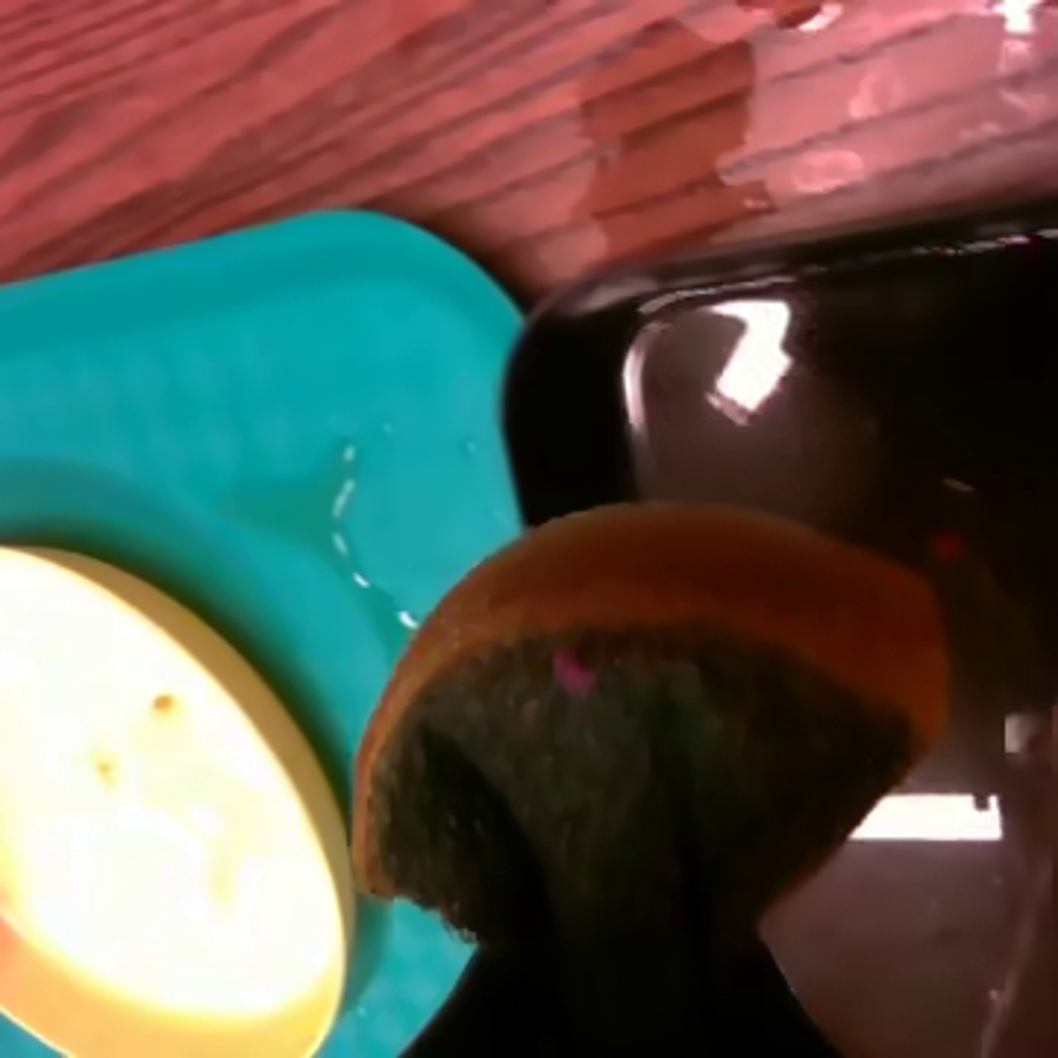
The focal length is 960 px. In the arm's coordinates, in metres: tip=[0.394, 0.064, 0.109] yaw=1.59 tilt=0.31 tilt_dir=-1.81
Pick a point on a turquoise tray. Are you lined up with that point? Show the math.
Turquoise tray: pixel (130, 383)
Going straight down, the gripper lands at: (788, 517)
Offset right in the image ≈ -0.169 m
Offset up in the image ≈ 0.016 m
Image right, in the arm's axes = (cos(yaw), sin(yaw)) = (cos(1.59), sin(1.59)) = (-0.019, 1.000)
Image up, in the arm's axes = (-sin(yaw), cos(yaw)) = (-1.000, -0.019)
Move = offset right × image right + offset up × image up = -0.169 × (-0.019, 1.000) + 0.016 × (-1.000, -0.019) = (-0.013, -0.169) m
New position = tip + move = (0.394, 0.064) + (-0.013, -0.169) = (0.381, -0.105) m
Distance to move = √((-0.013)² + (-0.169)²) = 0.169 m
Lined up (within 0.02 m)? 0.169 ≥ 0.02, so no
